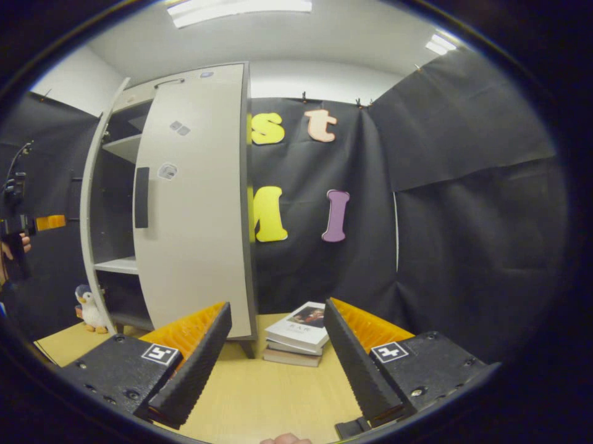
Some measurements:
Prompt: What is the Euclidean distance between pixel (110,234) and pixel (399,312)?
a: 2.404 m b: 3.883 m c: 1.488 m d: 6.273 m
Response: c: 1.488 m

Prompt: What is the depth value of pixel (399,312)?
a: 0.507 m b: 0.960 m c: 1.816 m d: 0.268 m
Response: b: 0.960 m

Prompt: Which of pixel (369,245) and pixel (427,159) is at the greater distance from the camera?
a: pixel (369,245) b: pixel (427,159)
Response: a: pixel (369,245)

